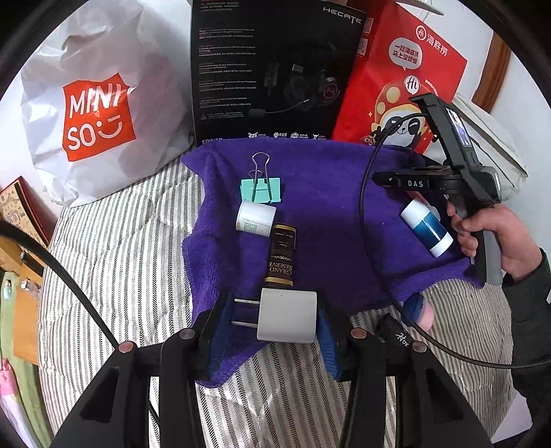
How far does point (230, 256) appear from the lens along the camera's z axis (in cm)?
16.7

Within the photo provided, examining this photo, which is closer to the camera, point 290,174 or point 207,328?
point 207,328

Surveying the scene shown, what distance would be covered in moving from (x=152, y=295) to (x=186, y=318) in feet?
0.128

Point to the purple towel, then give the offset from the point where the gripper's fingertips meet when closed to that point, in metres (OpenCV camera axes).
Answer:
[330, 214], offset (0.065, -0.063, 0.097)

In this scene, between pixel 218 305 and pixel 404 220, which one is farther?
pixel 404 220

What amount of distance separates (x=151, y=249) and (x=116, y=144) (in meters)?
0.115

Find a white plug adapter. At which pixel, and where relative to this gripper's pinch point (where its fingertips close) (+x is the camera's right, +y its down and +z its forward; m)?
(287, 321), offset (0.008, 0.004, -0.035)

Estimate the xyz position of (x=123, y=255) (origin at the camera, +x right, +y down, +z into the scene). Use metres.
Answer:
(-0.152, 0.016, 0.177)

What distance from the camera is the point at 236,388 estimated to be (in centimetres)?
13.1

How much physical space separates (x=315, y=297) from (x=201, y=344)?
0.194 ft

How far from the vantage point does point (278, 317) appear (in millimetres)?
97

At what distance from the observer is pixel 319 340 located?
0.309ft

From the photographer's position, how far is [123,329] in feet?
0.461

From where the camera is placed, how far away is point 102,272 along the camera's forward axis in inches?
6.40

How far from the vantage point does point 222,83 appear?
0.197 m

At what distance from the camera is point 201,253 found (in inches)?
5.80

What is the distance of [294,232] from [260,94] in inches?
7.10

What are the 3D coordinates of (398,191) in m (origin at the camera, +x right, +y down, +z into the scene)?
(0.189, -0.071, 0.268)

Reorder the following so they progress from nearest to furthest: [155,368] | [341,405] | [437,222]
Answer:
[155,368]
[341,405]
[437,222]
